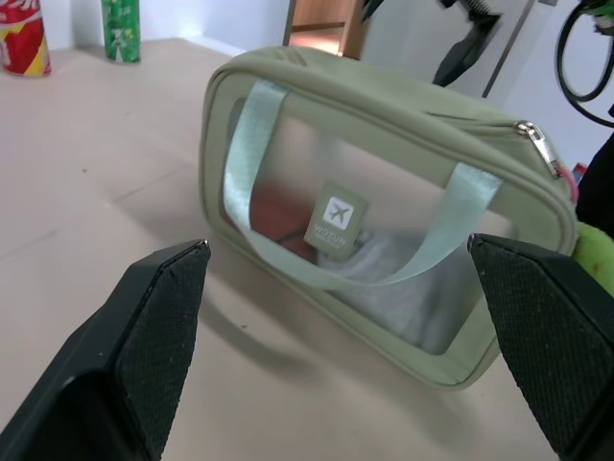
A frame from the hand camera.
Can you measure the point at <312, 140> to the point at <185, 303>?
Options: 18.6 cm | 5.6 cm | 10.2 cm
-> 18.6 cm
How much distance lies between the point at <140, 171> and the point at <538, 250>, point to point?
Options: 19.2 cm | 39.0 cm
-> 39.0 cm
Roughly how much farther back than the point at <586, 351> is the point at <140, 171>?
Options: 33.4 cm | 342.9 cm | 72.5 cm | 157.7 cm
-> 33.4 cm
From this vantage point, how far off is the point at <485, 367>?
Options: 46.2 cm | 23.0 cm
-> 23.0 cm
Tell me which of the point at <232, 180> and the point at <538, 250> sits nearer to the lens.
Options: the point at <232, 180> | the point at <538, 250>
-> the point at <538, 250>
